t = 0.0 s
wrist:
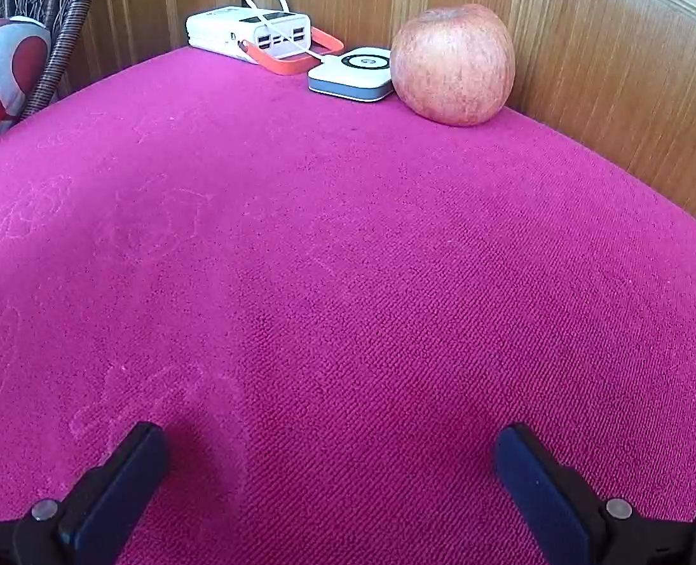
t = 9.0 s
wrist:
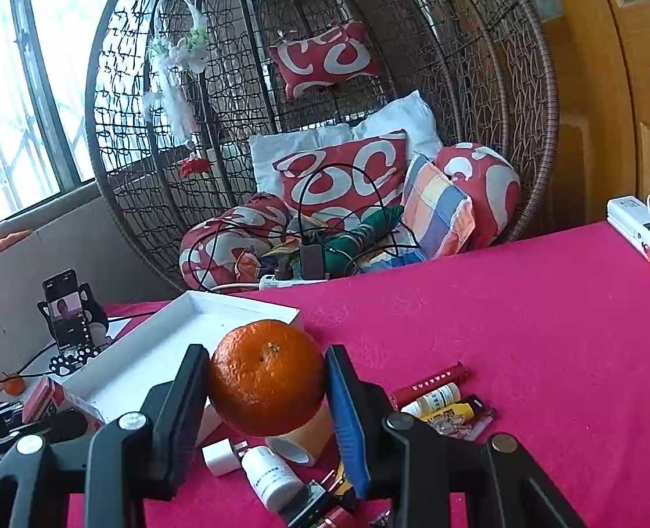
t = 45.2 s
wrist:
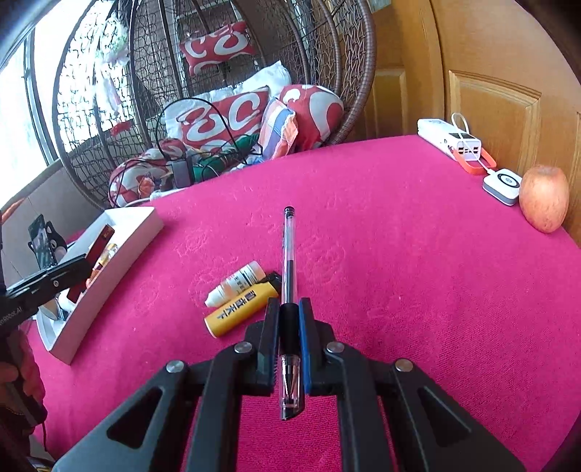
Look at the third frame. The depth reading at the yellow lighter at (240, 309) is 179 millimeters.
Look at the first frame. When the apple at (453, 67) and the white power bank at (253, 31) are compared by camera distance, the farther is the white power bank.
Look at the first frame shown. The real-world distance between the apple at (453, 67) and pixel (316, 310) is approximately 166 millimeters.
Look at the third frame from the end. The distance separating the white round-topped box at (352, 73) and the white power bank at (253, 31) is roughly 116 millimeters.
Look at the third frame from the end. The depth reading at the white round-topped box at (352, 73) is 257 millimeters.
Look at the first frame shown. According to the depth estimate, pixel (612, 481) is 98 millimeters from the camera.
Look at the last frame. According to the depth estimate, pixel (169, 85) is 724 millimeters from the camera.
